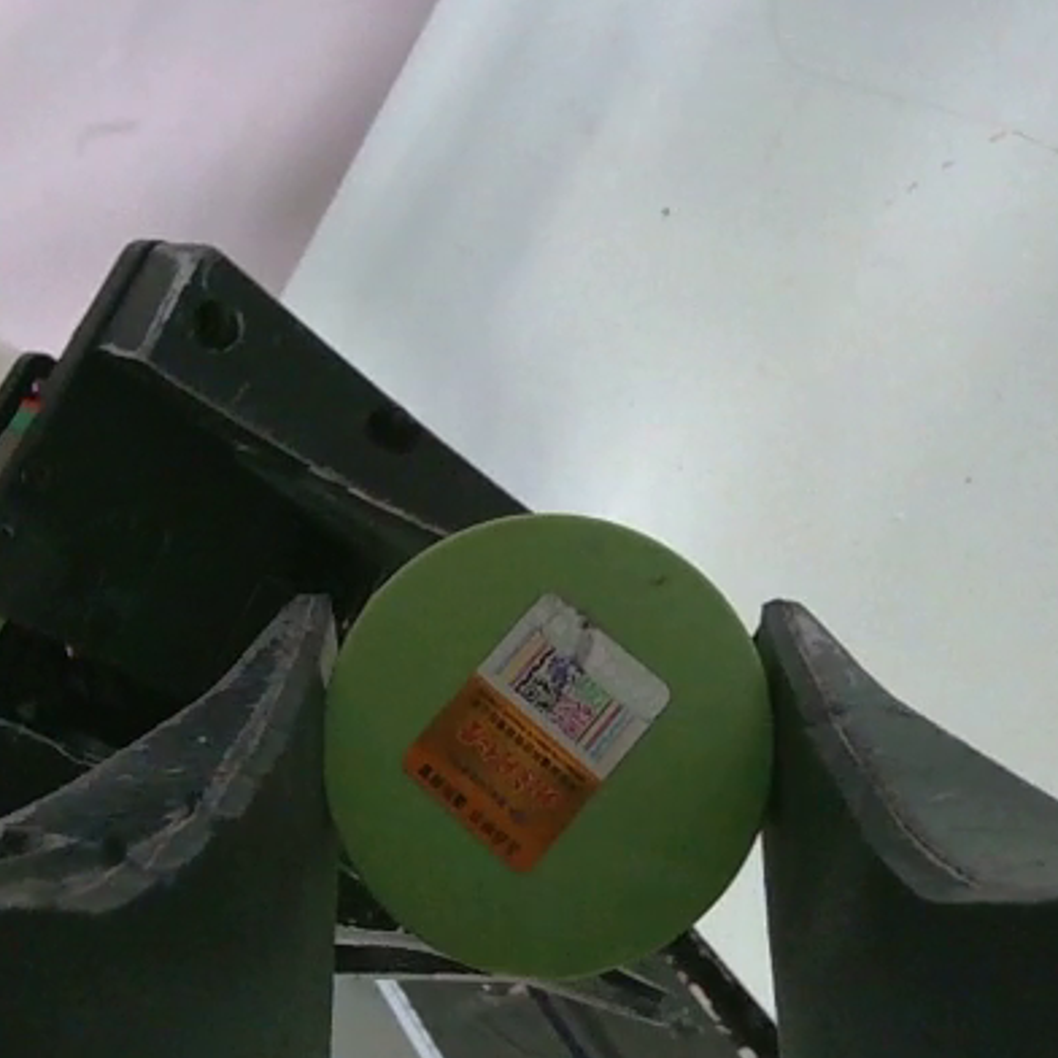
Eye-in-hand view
The estimated width of the orange sticker is 17 millimetres.
From where the picture was taken, the orange sticker is about 120 millimetres away.
